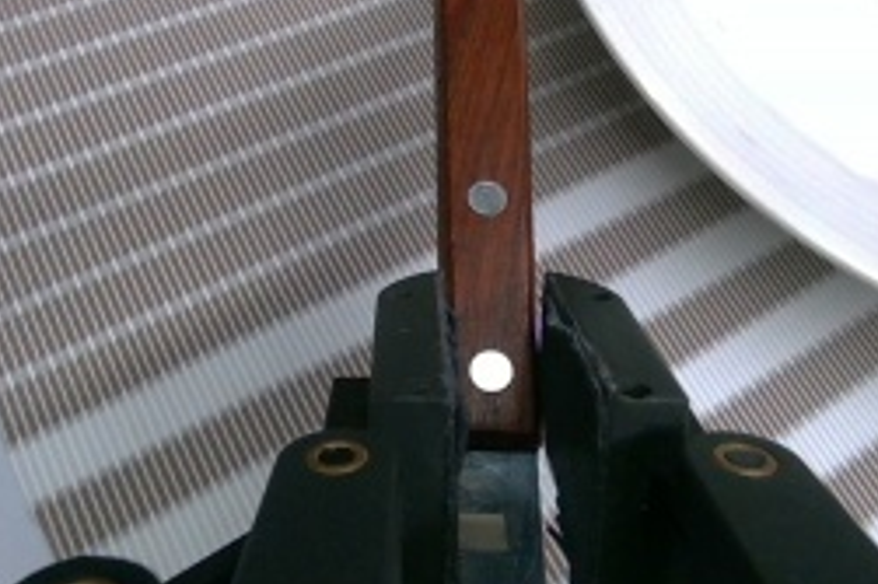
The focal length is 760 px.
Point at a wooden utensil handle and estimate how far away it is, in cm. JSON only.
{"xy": [484, 225], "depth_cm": 9.6}
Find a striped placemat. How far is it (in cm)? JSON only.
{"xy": [145, 43], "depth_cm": 16.8}
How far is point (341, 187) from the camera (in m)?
0.16
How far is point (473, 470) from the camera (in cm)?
8.8
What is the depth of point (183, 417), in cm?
14.0
